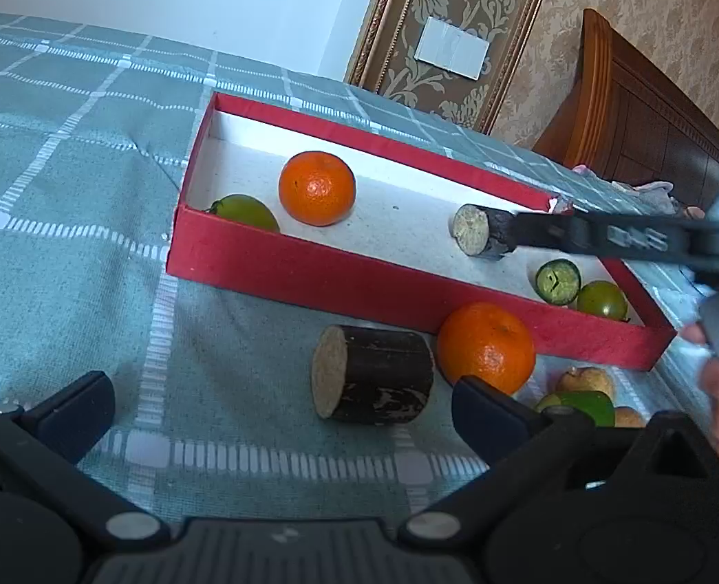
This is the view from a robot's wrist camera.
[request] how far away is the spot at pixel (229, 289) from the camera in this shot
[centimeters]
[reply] 21.5 centimeters
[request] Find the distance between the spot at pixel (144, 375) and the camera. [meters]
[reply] 0.162 meters
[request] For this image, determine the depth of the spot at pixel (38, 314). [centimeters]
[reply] 16.0 centimeters
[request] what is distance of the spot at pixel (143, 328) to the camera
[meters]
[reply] 0.179 meters
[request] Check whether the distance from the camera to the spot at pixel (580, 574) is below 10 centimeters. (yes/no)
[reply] Yes
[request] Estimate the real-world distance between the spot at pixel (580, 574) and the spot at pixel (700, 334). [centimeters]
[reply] 21.6 centimeters
